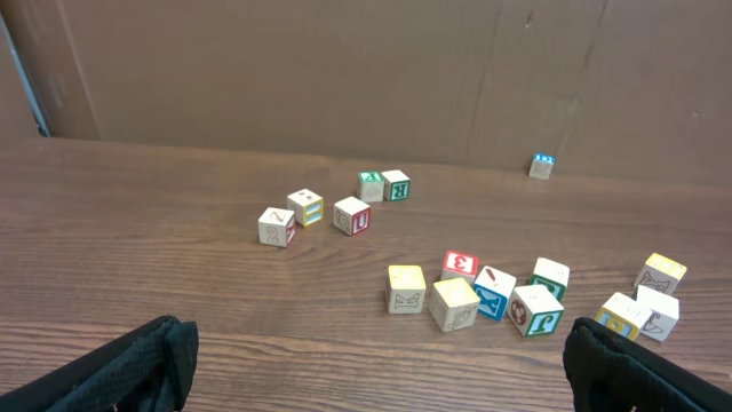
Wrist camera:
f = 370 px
Point <508, 143> is farther from the camera than point <287, 286> by 0.262m.
Of point <232, 260> and point <277, 321>, the camera is closer to point <277, 321>.
The z-distance from the camera to point <112, 64> is 0.614m.
